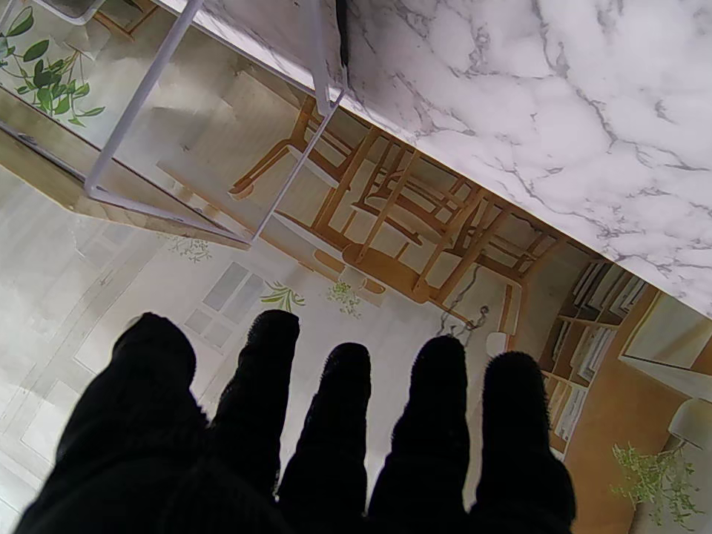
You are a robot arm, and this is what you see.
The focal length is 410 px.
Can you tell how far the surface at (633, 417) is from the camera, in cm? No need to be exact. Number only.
75
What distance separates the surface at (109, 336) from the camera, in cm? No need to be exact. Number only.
63
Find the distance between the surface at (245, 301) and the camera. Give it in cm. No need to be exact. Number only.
69
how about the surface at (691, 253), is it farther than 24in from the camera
No
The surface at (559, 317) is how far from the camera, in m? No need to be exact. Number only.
0.78
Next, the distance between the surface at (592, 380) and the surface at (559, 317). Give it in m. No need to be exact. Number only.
0.12
